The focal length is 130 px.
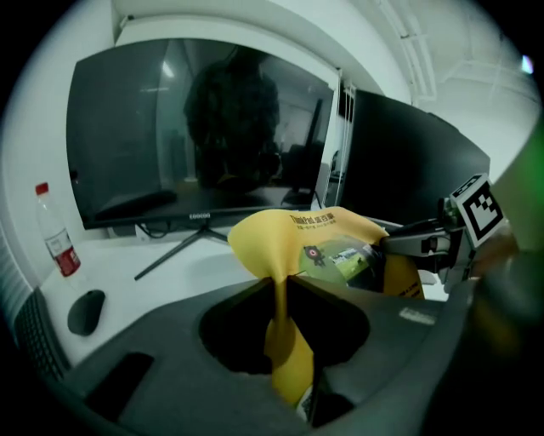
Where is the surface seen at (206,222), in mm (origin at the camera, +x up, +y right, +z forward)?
(-16, -194, 341)

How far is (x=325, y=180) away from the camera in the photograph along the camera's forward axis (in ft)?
1.763

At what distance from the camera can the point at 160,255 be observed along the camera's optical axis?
25.1cm

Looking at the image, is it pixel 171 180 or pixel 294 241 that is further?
pixel 171 180

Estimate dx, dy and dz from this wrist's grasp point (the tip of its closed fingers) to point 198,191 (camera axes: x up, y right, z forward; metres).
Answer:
(0.105, -0.159, 0.119)

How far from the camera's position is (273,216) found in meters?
0.153

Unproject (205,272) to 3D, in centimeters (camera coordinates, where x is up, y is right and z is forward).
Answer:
(-11.7, -14.6, 23.9)

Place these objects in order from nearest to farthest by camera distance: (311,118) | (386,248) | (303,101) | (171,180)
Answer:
(386,248), (171,180), (303,101), (311,118)

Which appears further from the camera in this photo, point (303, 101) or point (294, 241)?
point (303, 101)

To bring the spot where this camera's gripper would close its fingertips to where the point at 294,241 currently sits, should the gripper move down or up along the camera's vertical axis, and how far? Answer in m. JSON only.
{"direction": "up", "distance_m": 0.025}

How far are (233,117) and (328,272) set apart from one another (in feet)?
0.947

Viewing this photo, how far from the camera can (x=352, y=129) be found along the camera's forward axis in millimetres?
232

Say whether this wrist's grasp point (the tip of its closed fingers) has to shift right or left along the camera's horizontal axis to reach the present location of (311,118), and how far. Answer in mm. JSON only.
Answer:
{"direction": "right", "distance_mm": 79}

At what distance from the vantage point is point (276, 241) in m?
0.134

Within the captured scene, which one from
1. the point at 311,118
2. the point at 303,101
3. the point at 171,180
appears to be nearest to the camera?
the point at 171,180

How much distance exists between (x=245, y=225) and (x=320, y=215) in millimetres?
113

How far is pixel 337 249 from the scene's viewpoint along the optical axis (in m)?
0.155

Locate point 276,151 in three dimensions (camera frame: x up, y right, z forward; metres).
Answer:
(0.144, 0.004, 0.262)

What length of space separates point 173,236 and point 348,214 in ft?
1.459

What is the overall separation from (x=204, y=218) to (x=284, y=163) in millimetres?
217

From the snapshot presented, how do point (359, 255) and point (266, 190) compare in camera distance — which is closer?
point (359, 255)

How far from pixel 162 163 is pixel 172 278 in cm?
22.1

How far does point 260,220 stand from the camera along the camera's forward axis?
5.87 inches

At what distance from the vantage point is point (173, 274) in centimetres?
21.4

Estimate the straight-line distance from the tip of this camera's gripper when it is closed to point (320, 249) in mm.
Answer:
67

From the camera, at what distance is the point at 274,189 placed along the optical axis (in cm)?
30.5

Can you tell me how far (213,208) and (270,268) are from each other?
20.3cm
